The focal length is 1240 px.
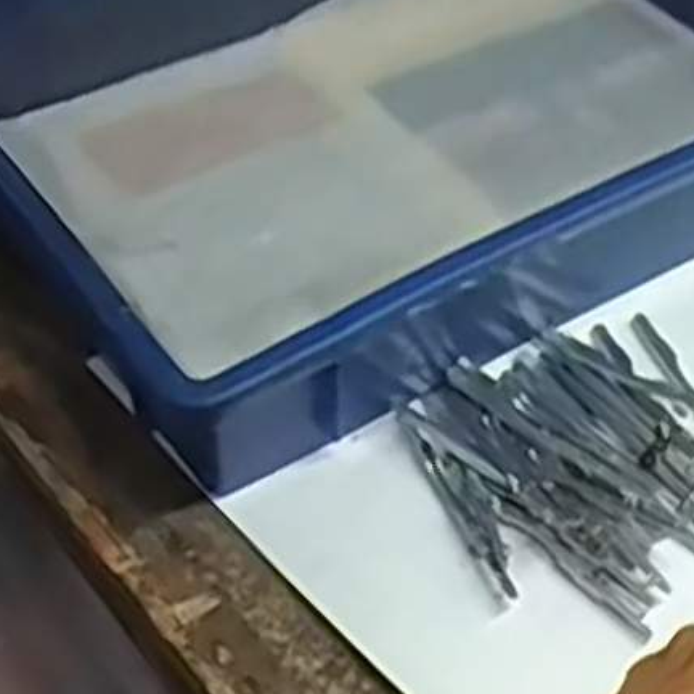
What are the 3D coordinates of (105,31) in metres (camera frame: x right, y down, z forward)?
(-0.119, -0.156, 0.653)

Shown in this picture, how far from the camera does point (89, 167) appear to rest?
61.6cm

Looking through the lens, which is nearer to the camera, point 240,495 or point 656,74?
point 240,495

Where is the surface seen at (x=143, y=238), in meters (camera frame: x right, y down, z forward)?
(-0.091, -0.048, 0.581)

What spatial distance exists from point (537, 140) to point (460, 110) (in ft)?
0.14

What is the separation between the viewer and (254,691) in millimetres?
424

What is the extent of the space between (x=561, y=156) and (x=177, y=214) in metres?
0.20

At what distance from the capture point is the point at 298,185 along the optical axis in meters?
0.61

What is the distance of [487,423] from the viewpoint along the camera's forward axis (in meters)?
0.49

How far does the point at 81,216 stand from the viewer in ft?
1.90

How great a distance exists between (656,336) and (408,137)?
170 millimetres

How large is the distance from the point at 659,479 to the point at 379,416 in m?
0.12

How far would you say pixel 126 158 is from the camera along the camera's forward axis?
623 mm

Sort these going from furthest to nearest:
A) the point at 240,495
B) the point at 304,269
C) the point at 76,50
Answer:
the point at 76,50 → the point at 304,269 → the point at 240,495

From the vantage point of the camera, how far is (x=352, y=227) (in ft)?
1.95

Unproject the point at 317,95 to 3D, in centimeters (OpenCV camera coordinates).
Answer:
(-1.4, -12.6, 64.4)

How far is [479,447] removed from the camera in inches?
18.95

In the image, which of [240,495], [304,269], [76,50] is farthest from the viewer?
[76,50]

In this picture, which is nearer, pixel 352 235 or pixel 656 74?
pixel 352 235

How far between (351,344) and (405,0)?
33.5 centimetres

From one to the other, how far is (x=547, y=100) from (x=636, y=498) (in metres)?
0.27

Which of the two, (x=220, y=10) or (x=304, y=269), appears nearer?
(x=304, y=269)

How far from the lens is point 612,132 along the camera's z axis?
65.9 cm
